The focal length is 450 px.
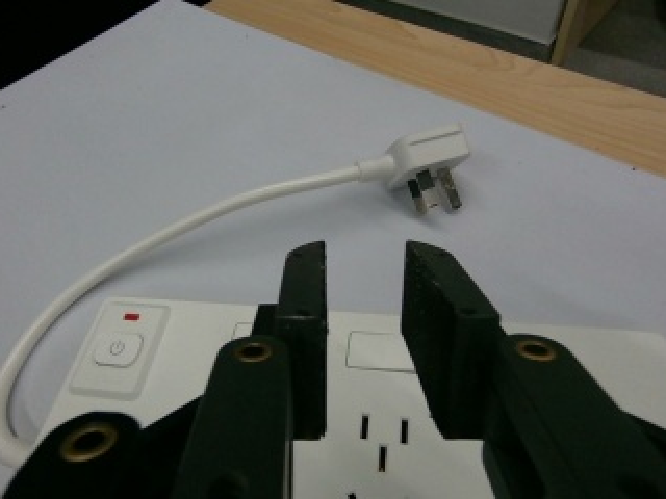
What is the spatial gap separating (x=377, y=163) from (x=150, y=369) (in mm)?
132

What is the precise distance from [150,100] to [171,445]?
306 mm

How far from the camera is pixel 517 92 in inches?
12.21

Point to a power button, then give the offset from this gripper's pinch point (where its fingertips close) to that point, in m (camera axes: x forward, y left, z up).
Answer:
(119, 348), offset (0.058, 0.088, -0.031)

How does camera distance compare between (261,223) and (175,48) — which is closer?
(261,223)

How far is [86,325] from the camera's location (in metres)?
0.210

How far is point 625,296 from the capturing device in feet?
0.624

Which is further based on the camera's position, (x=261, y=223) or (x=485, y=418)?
(x=261, y=223)

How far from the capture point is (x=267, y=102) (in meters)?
0.300

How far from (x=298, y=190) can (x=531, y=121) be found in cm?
17.4

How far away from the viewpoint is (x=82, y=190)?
0.268m

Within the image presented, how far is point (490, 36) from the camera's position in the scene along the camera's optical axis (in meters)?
1.310

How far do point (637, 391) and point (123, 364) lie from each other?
176 mm

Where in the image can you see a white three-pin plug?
(427,165)

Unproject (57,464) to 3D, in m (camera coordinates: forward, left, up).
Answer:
(0.054, 0.033, -0.026)

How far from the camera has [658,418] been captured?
138 mm

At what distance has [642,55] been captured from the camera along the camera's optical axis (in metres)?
1.254

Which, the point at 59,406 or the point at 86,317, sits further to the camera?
the point at 86,317

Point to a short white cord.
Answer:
[198, 219]

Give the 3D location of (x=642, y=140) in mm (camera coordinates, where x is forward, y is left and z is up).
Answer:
(271, -185, 65)
